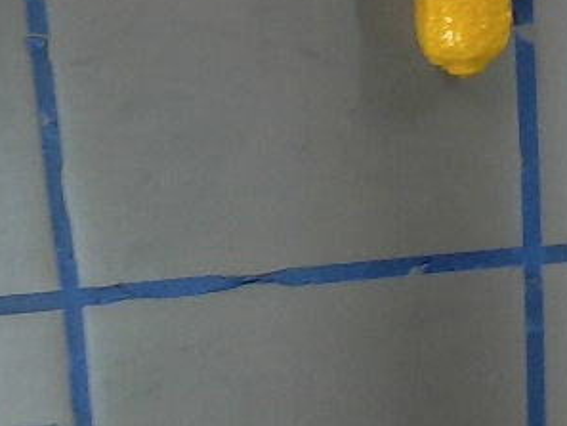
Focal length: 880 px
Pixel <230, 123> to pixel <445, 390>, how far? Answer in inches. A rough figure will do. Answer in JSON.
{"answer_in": 7}
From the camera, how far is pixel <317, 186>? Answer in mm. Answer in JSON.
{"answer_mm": 444}
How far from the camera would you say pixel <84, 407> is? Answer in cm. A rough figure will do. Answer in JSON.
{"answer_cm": 47}
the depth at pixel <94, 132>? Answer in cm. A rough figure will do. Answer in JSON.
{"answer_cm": 43}
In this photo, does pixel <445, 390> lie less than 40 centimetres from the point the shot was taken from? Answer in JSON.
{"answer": false}
